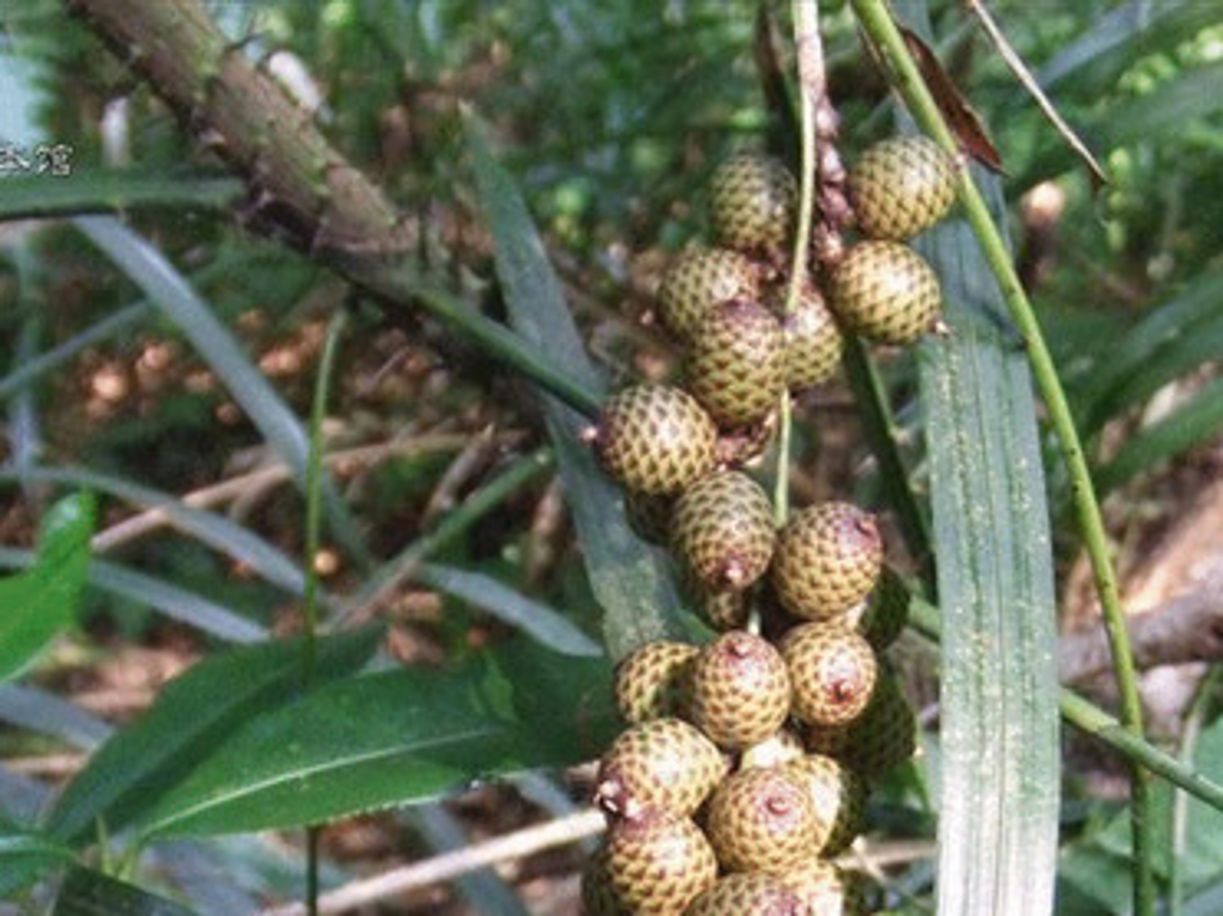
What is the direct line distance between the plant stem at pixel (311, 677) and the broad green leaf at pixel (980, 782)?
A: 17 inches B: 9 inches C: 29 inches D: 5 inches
D
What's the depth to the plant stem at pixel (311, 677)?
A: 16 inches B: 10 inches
A
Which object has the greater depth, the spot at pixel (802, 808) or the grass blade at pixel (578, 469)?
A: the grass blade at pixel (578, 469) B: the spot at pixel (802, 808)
A
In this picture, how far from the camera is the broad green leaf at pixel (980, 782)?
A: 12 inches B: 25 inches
A
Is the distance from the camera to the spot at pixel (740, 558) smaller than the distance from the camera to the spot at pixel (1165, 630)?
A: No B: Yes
B
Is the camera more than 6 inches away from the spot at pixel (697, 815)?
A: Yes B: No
A
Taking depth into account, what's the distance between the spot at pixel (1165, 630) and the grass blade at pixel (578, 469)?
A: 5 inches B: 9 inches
B
